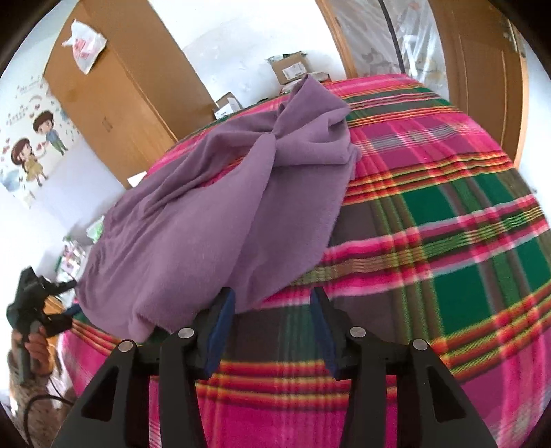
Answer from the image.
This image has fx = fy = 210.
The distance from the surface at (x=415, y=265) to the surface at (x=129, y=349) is 0.157 m.
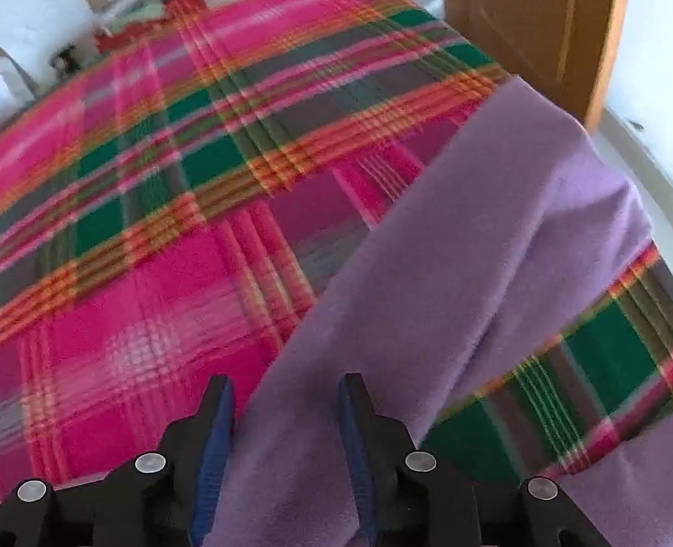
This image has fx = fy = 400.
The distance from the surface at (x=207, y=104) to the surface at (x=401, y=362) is 0.222 m.
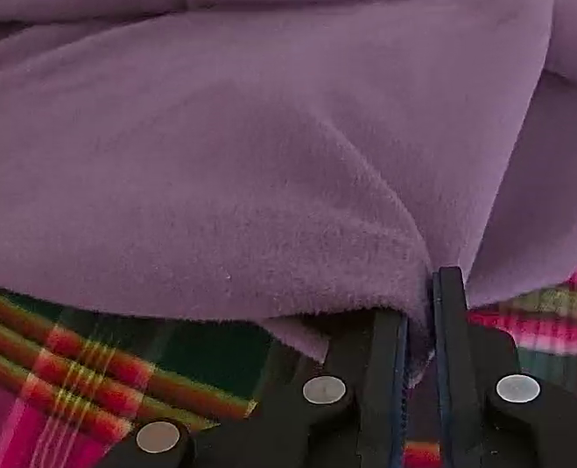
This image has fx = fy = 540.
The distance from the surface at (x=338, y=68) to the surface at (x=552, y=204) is 0.091 m.
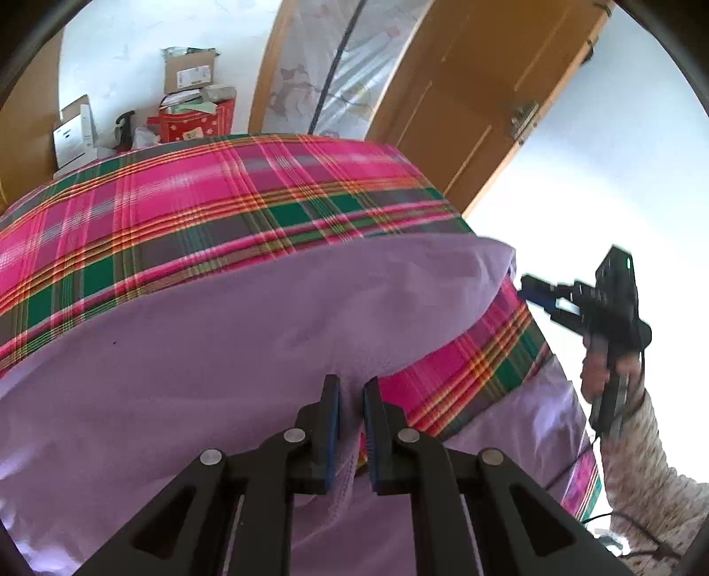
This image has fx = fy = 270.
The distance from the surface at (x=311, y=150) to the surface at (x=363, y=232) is 0.189 m.
